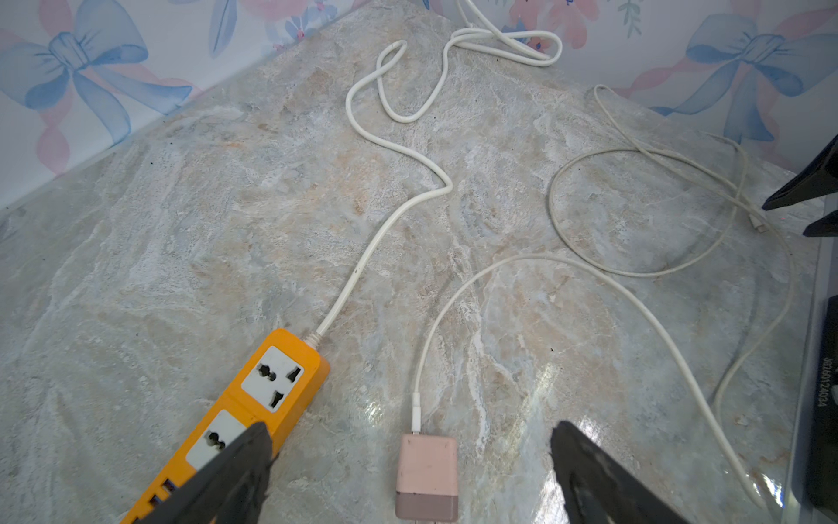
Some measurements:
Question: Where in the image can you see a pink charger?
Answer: [426, 471]

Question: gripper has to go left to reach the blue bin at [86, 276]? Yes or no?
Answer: I can't tell, because I don't see any blue bin.

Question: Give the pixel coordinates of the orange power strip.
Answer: [271, 394]

